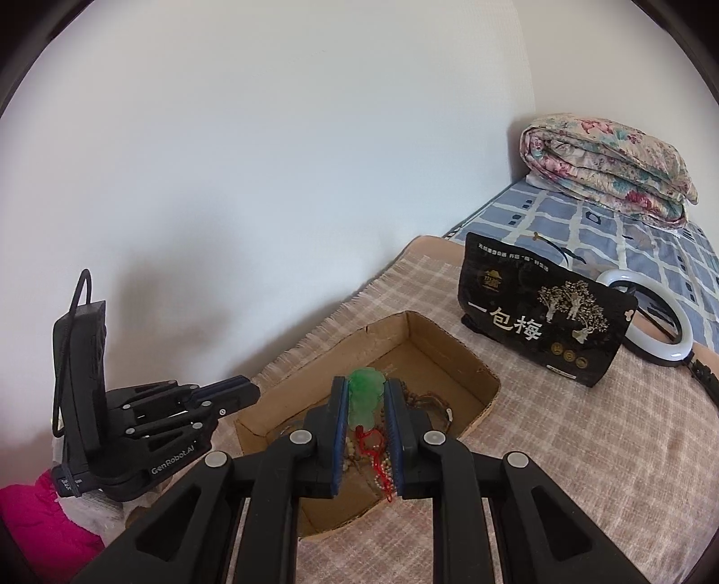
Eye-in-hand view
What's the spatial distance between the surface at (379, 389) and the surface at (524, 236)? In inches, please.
About 25.8 in apart.
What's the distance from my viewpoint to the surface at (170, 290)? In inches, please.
11.4 in from the camera.
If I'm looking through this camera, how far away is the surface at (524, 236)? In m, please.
Looks like 0.590 m.
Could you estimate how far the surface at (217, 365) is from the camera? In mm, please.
I'd estimate 373 mm.
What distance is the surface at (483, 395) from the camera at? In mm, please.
Roughly 290 mm.
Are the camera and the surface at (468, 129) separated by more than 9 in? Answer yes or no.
yes
